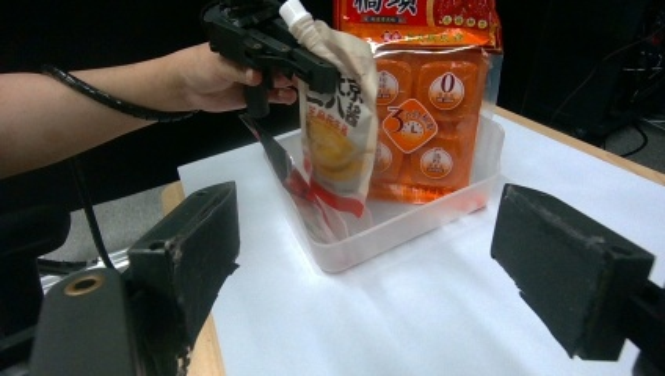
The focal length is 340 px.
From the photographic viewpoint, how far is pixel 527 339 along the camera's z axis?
0.879ft

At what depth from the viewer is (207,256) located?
0.252 feet

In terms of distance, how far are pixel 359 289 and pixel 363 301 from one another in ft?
0.04

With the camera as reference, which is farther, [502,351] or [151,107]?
[151,107]

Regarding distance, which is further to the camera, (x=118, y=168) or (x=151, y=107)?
(x=118, y=168)

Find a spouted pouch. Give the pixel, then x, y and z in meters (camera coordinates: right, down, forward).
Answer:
(337,124), at (0.005, -0.051, 0.277)

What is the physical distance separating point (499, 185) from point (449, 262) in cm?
14.5

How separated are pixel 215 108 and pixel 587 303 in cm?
36.9

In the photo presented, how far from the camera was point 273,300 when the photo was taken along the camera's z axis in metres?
0.33

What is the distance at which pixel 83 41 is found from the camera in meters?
0.81

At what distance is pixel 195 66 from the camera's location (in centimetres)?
32.8

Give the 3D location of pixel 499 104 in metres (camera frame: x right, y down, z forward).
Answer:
(0.780, -0.388, 1.578)

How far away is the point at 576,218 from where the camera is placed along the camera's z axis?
0.220ft

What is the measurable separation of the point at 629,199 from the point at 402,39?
0.31 metres

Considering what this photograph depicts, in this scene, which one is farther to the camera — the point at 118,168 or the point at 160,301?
the point at 118,168

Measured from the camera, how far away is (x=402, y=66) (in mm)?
362

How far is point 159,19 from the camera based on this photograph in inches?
33.67

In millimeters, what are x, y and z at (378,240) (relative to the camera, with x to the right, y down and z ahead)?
(46, 52, 333)
